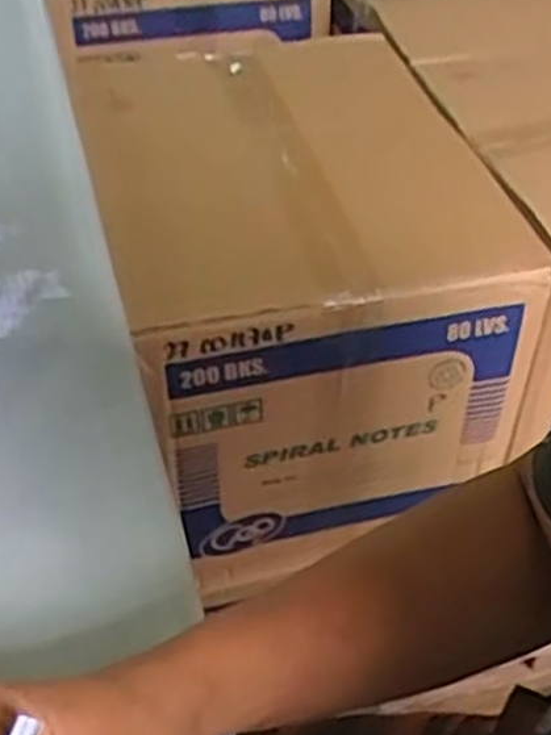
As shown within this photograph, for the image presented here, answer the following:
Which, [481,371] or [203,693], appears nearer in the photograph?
[203,693]

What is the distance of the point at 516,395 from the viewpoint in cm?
79.5

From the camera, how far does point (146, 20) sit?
108.7 centimetres

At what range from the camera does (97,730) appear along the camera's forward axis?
28.6 cm

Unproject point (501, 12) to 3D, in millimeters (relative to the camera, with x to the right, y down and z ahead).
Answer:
(243, -381, 1030)

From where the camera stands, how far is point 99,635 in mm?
437

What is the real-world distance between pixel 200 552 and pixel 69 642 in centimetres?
40.6

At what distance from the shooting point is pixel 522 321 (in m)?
0.74

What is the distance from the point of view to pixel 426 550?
1.285 feet

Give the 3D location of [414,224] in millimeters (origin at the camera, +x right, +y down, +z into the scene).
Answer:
(116, -119, 791)

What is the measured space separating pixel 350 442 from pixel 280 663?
44.4 cm

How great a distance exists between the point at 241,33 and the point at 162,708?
35.84 inches

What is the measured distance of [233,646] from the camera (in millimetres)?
342

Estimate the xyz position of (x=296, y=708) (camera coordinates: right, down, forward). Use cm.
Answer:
(0.8, 12.8, 35.1)

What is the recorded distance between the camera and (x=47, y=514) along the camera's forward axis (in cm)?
49.2

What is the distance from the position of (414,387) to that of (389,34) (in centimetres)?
42.0

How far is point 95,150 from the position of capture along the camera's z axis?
2.802 ft

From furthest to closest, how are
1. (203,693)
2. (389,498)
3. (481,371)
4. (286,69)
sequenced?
(286,69)
(389,498)
(481,371)
(203,693)

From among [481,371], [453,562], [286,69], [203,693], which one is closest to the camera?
[203,693]

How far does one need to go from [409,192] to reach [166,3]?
1.448 feet

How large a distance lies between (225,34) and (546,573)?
2.699ft

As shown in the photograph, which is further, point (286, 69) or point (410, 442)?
point (286, 69)

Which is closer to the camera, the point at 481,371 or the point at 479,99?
the point at 481,371
